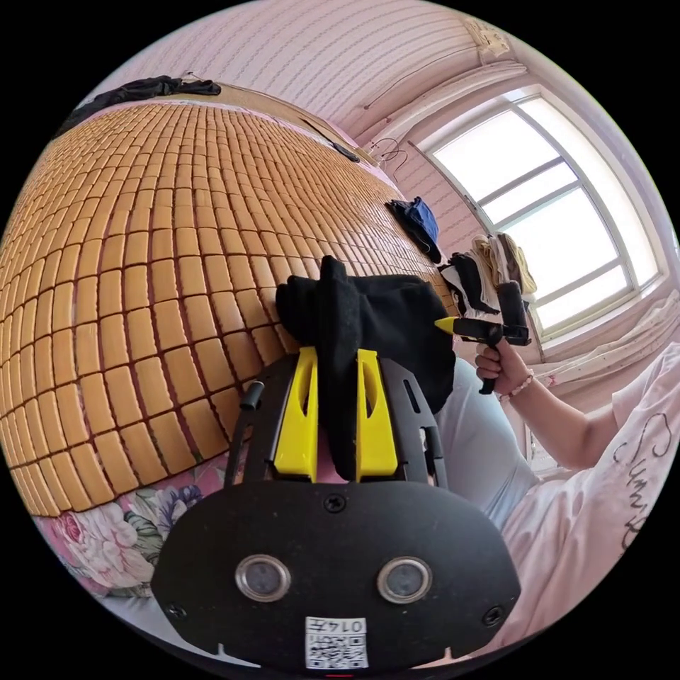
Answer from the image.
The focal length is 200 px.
Operator: For this image, is the camera closer to the surface at (334, 228) or not, when compared with the surface at (369, 197)? True or false?
Robot: True
Operator: Tell me which of the blue garment at (418, 219) and the surface at (219, 275) is more distant from the lens.
Robot: blue garment at (418, 219)
Operator: Is it the surface at (235, 288) or the surface at (184, 333) that's closer to the camera?
Robot: surface at (184, 333)
Operator: Range to the surface at (496, 458)? I need it in millimetres. No need to be exact.
Robot: 250
Operator: What's the z-distance of the surface at (350, 266) from the camera? I need it in millimetres. No need to be exact.
Robot: 304
